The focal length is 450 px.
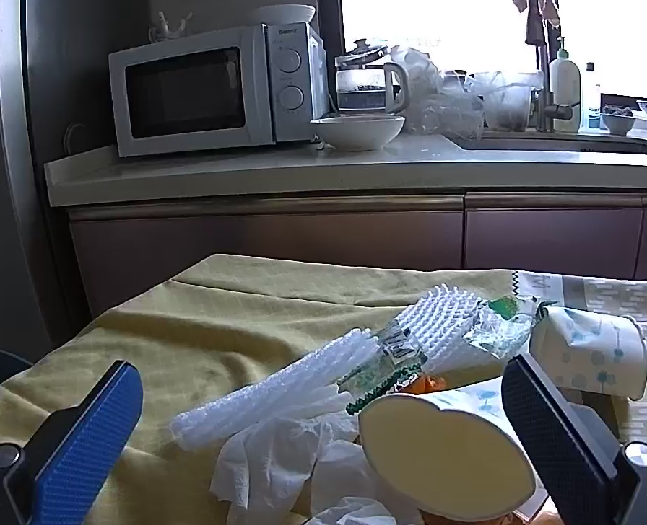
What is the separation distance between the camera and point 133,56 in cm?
82.0

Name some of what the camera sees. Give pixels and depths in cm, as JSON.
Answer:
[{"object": "tipped paper cup", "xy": [450, 456], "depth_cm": 16.4}]

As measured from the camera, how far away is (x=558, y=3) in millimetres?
1079

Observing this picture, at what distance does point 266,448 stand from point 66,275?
77.7 centimetres

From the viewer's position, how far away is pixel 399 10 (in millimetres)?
1147

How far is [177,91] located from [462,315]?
765mm

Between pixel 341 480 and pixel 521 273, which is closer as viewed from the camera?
pixel 341 480

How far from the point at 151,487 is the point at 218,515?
0.042 meters

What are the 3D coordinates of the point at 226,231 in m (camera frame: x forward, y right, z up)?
(0.721, -0.160, 0.051)

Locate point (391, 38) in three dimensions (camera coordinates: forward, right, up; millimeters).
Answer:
(1167, 201, 651)

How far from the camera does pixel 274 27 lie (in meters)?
0.776

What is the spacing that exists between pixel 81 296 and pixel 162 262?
10.04 inches

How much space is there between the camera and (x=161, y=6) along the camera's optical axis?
108.6 cm

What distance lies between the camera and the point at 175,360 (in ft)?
1.107

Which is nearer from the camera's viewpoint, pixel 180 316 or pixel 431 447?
pixel 431 447

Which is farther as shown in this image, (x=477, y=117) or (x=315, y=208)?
(x=477, y=117)

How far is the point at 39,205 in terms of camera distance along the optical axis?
0.721 metres

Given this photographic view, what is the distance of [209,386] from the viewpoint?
307 millimetres
